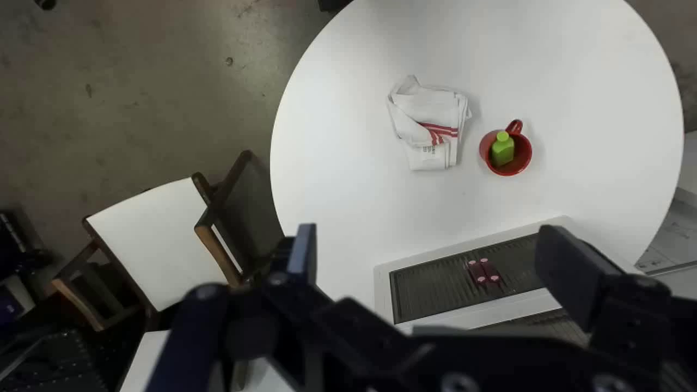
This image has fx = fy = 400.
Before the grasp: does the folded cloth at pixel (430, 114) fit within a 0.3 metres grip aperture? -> yes
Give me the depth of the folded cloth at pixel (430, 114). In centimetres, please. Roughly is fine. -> 86 centimetres
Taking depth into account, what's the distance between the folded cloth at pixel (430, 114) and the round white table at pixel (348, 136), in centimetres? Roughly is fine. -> 20 centimetres
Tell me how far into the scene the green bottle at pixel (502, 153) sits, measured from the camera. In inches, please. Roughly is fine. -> 35 inches
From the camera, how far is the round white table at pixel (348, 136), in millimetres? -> 951 millimetres
